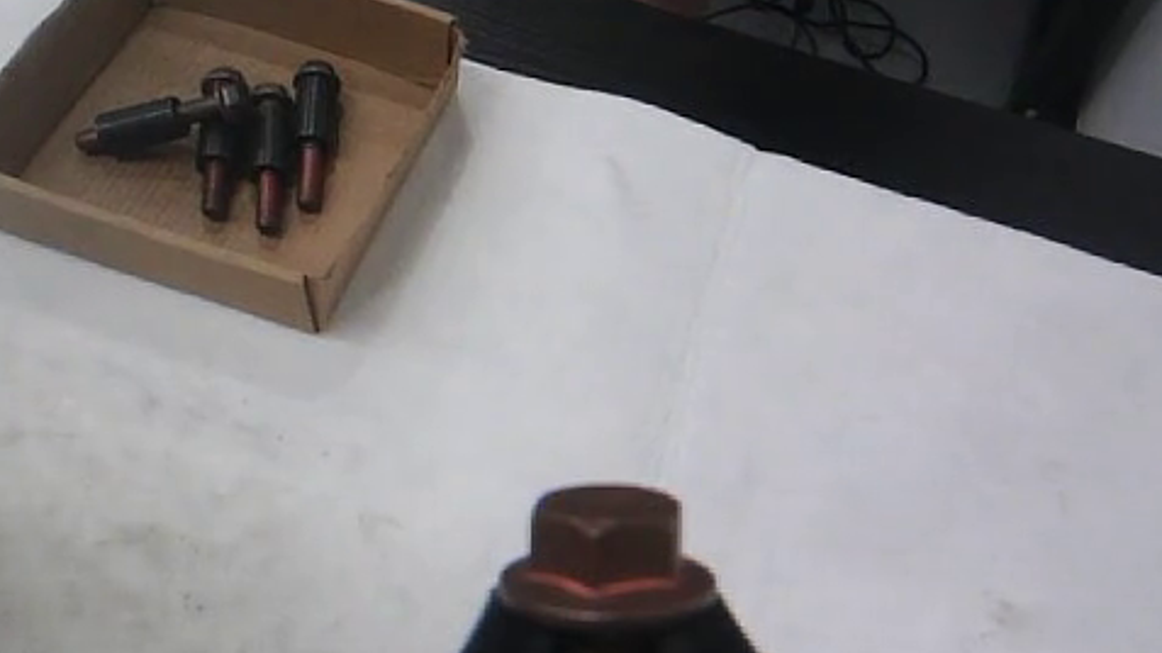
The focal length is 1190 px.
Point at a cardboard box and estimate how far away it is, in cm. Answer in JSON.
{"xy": [174, 3], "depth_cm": 56.5}
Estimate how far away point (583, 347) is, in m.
0.494
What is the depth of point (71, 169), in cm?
51.2
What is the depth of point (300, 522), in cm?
44.1
